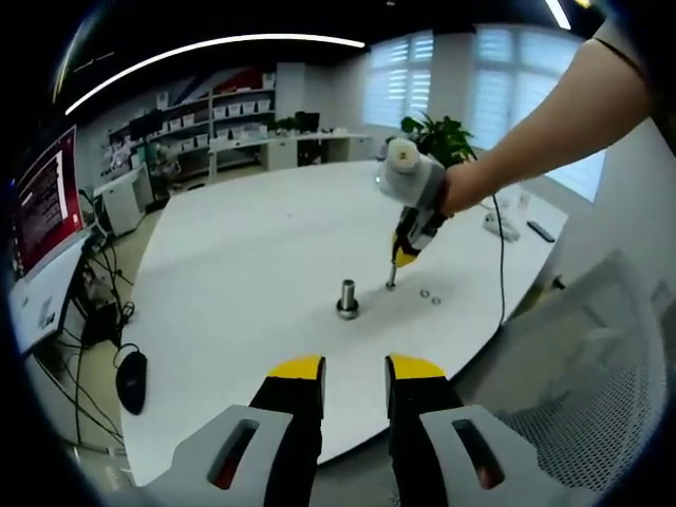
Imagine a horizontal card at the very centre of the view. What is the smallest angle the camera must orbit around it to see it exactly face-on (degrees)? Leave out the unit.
55
